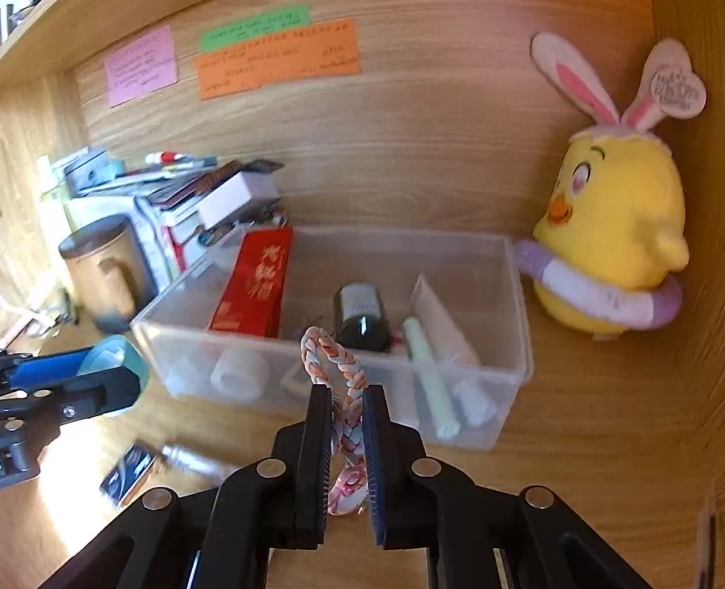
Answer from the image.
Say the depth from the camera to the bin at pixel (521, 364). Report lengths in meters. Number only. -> 0.173
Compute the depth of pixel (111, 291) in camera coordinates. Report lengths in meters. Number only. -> 0.289
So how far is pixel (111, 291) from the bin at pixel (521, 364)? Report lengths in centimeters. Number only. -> 34.1
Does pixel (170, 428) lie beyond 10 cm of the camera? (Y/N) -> Y.
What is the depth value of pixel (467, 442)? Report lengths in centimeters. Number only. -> 21.2
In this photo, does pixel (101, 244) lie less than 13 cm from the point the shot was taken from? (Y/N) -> N.
